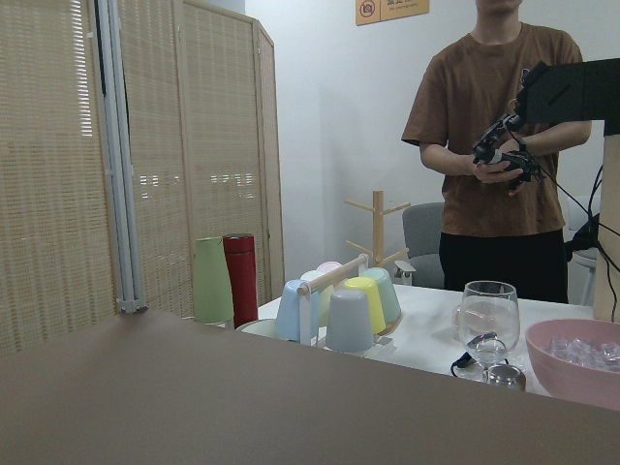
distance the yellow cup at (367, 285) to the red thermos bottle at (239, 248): 26.2 cm
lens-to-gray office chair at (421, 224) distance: 217.8 cm
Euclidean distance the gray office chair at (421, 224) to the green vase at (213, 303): 156.0 cm
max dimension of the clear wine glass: 11.2 cm
